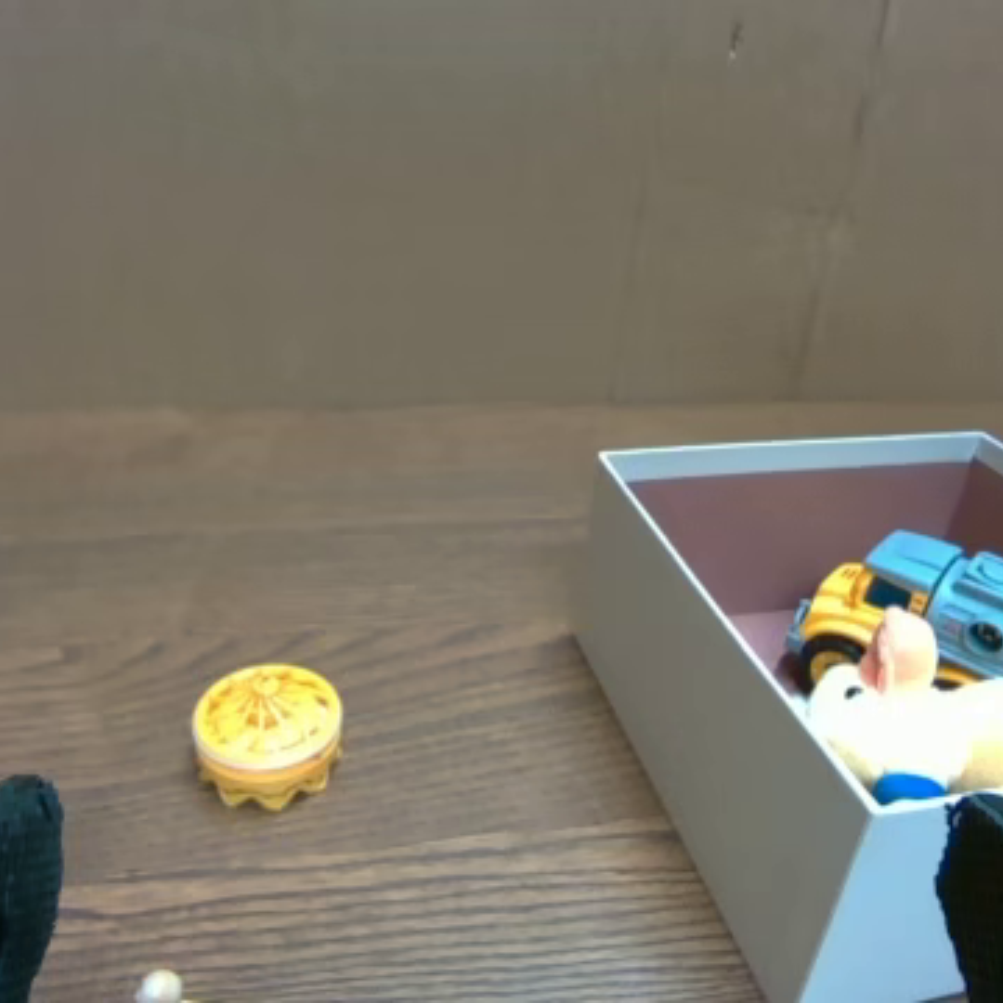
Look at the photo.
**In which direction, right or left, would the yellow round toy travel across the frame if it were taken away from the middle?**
left

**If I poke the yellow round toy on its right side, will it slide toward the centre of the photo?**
no

